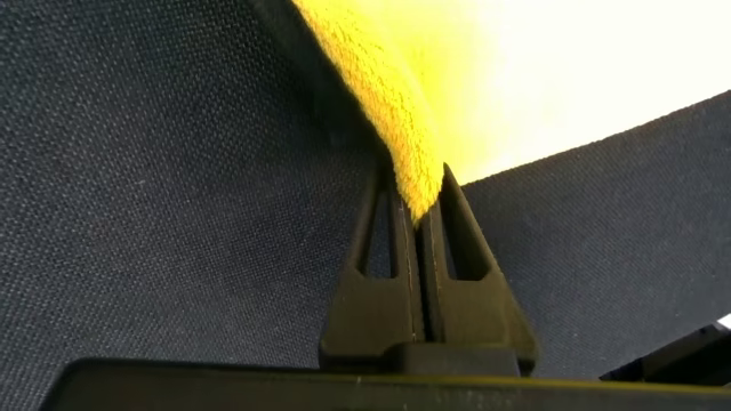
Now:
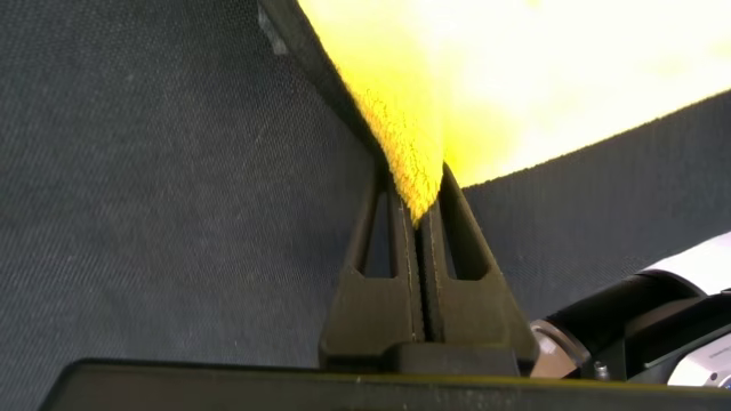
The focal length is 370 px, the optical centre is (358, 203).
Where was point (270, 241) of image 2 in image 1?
[310, 351]
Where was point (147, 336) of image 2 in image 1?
out of view
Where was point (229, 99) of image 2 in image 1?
[269, 200]
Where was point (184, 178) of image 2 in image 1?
[209, 296]
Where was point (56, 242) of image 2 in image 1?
[41, 385]
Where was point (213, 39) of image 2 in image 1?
[251, 127]
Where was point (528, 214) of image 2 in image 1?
[589, 291]
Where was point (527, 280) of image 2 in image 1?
[576, 354]
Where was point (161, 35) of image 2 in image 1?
[182, 126]
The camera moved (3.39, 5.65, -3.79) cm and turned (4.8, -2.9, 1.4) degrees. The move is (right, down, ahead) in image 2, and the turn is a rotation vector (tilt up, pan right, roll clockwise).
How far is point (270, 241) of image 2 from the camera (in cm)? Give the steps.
Match in image 1: (310, 351)
Lens distortion: small
Without the rotation = (310, 351) rotated by (-4.8, 2.9, -1.4) degrees = (332, 388)
Shift in y = 388 − 241 = 147 px
Pixels from centre = 388 − 203 = 185 px
Depth = (focal length × move down − pixels from centre × move ahead) / shift = (370 × 5.65 − 185 × (-3.79)) / 147 = (2090.5 − (-701.15)) / 147 = 2791.65 / 147 = 19.0 cm
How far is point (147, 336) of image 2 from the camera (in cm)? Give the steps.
Match in image 1: out of view, so can't triangulate
Depth ≈ 18.2 cm
